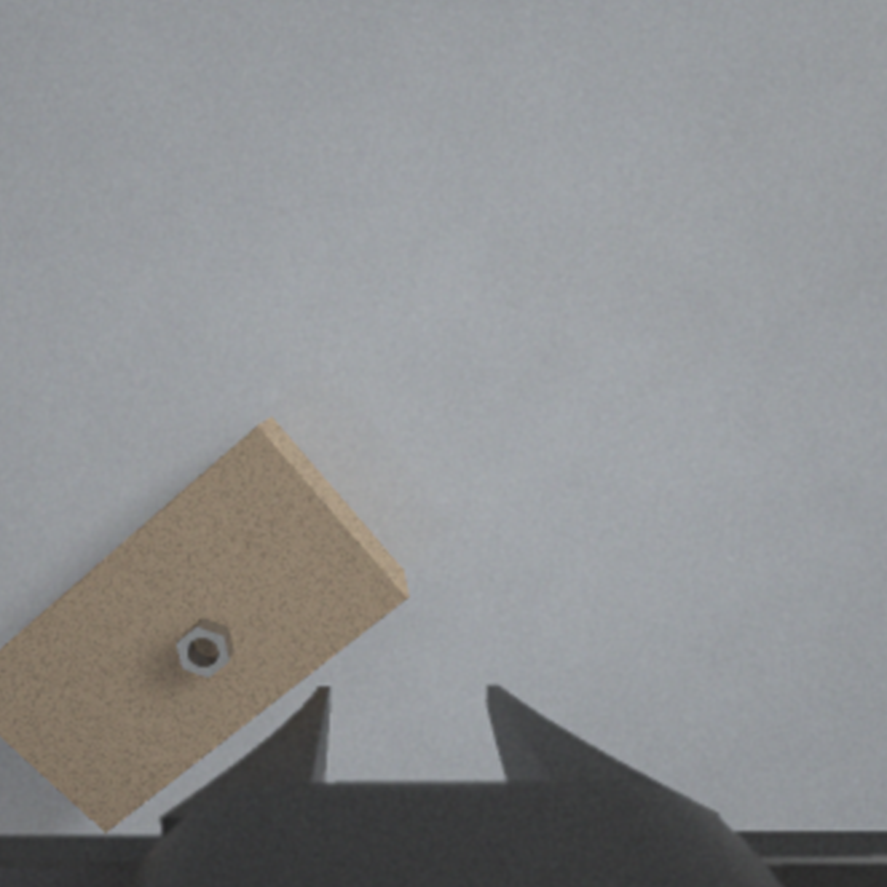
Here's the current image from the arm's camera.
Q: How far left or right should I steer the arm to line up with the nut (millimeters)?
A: About 66 millimetres to the left.
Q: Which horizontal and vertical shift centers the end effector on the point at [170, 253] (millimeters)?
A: 77 millimetres to the left and 116 millimetres up should do it.
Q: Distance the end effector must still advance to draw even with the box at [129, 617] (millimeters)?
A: 68 millimetres more.
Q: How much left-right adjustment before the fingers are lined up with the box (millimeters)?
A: 91 millimetres to the left, approximately.
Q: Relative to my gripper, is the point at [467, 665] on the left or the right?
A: Right!
